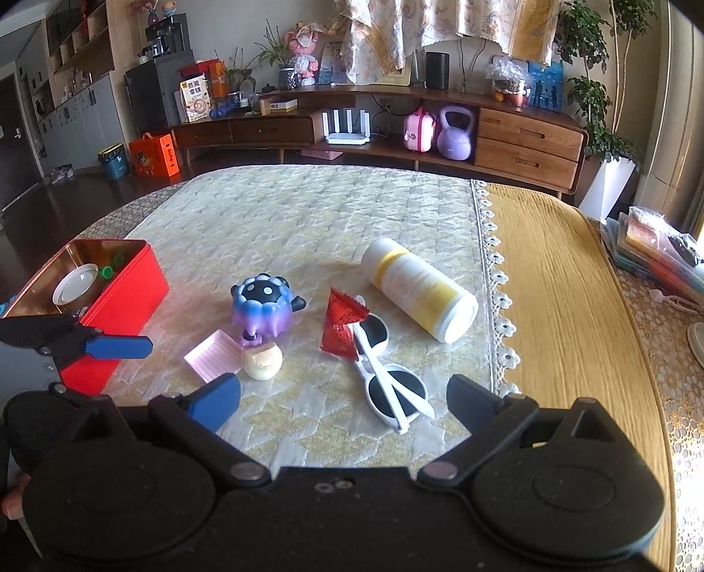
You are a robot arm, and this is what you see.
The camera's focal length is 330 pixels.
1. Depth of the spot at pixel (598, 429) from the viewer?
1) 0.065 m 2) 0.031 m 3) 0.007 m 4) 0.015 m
1
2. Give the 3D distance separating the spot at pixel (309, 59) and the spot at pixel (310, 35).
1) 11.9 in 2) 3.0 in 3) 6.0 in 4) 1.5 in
3
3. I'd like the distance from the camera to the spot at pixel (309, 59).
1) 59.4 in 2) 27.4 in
1
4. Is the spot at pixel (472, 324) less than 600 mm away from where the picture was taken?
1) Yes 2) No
1
